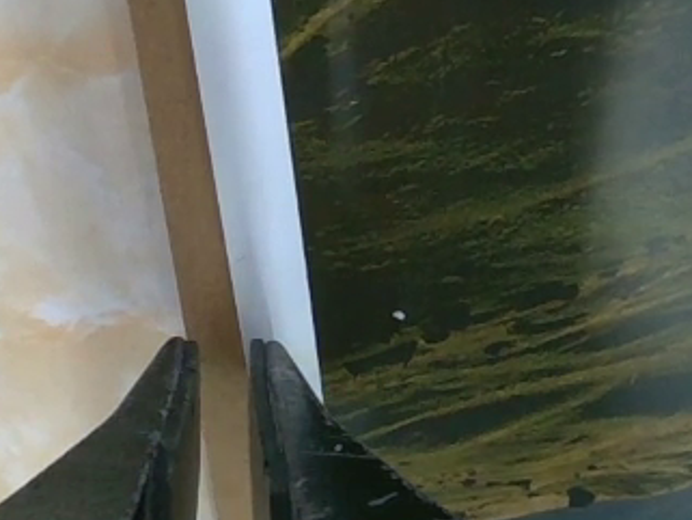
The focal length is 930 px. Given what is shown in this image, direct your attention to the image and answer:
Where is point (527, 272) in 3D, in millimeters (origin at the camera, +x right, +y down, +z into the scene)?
(26, 2, 141)

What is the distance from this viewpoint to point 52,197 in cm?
15.1

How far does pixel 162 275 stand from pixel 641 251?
74mm

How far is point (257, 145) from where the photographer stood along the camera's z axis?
13.9 cm

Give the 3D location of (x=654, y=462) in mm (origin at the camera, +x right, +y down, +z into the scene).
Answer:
(47, 31, 151)

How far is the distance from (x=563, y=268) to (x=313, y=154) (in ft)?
0.131

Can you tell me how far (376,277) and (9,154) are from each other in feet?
0.209

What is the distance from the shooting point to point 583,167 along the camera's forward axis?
0.134 meters

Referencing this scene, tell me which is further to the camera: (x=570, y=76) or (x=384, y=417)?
(x=384, y=417)

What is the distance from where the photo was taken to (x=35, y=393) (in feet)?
0.544

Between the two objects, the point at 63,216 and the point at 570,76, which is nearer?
the point at 570,76

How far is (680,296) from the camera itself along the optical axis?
5.50 inches

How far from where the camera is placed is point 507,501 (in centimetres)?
15.7

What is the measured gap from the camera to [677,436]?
14.8cm

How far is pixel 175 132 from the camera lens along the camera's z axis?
5.63 inches

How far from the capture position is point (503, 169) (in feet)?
0.445

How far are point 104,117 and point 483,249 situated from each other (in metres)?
0.062

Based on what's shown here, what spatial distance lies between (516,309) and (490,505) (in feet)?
0.117

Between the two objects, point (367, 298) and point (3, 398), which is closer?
point (367, 298)

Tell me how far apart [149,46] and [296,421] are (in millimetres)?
65

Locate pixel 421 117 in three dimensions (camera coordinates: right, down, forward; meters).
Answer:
(0.010, -0.020, 0.134)
